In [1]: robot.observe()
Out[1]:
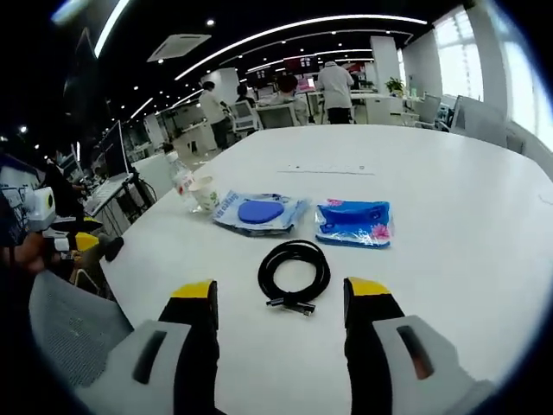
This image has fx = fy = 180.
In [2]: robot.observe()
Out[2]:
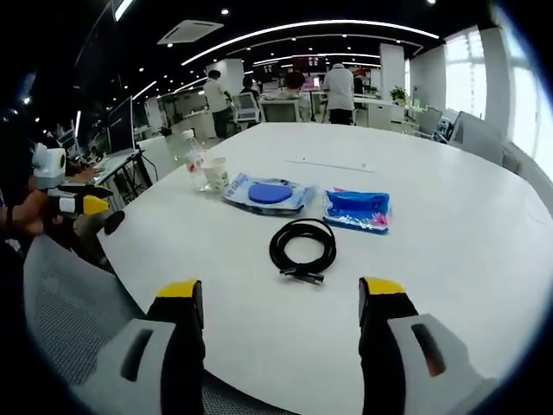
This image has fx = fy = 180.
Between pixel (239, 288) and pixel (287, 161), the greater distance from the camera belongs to pixel (287, 161).
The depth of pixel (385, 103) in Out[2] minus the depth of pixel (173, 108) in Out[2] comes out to -248.0 cm.
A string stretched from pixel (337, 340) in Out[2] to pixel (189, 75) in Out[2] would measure 694.8 cm.
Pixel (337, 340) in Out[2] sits 16.6 cm from the camera.
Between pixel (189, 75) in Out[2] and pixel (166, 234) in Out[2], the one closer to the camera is pixel (166, 234) in Out[2].
